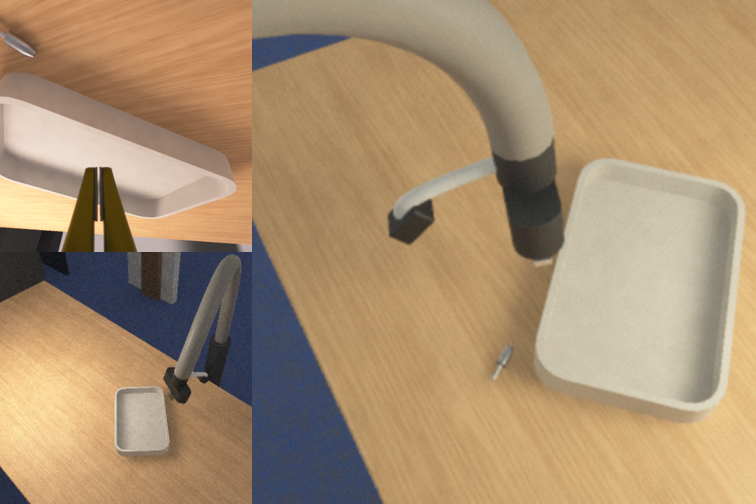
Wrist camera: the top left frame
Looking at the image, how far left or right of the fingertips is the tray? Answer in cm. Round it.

3cm left.

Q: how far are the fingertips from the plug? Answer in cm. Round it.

11cm.

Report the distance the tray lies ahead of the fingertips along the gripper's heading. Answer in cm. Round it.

9cm.

